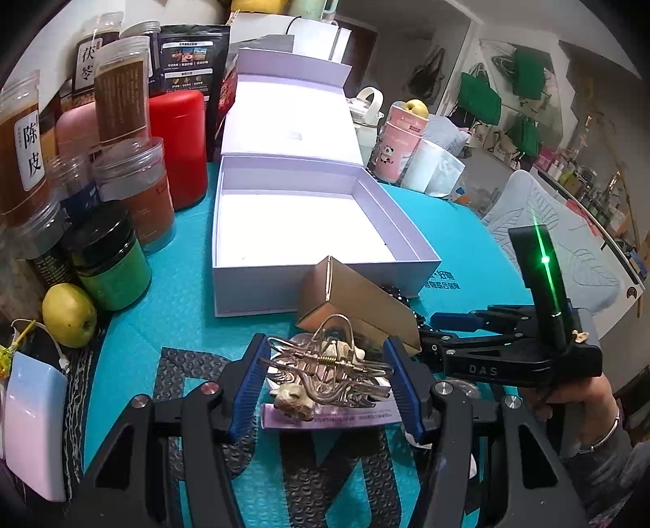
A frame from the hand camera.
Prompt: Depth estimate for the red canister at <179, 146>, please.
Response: 228 mm

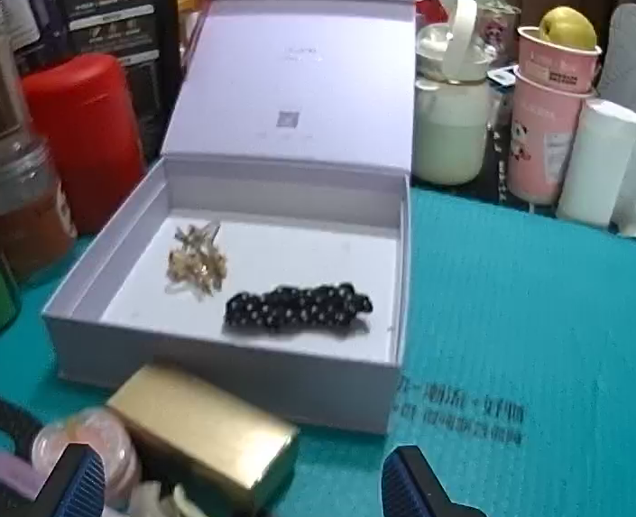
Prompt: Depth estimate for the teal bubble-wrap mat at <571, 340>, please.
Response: 388 mm

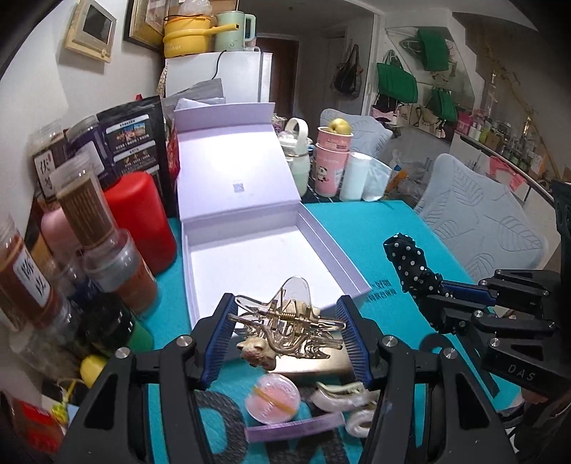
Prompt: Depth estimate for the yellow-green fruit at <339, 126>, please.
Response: 446 mm

